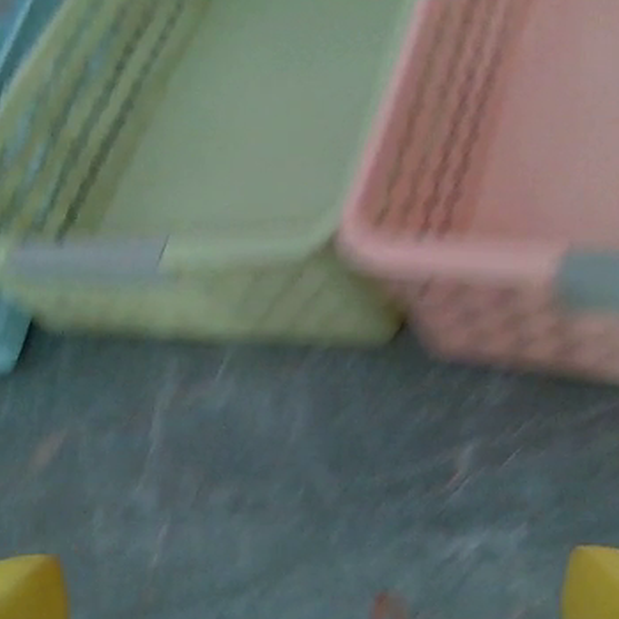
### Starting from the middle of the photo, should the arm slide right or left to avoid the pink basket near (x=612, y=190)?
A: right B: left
B: left

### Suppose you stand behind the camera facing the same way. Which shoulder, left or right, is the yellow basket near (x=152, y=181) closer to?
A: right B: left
B: left

